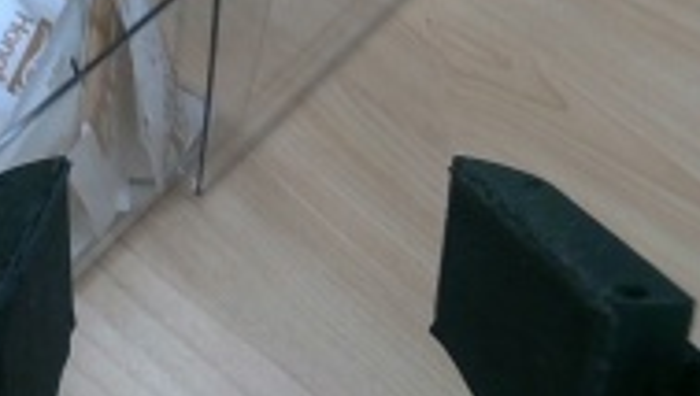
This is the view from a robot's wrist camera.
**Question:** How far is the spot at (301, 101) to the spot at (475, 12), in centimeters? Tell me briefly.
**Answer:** roughly 8.4 cm

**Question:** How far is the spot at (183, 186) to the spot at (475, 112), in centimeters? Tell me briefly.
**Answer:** roughly 11.1 cm

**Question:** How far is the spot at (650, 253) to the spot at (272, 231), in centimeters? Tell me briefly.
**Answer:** roughly 12.6 cm

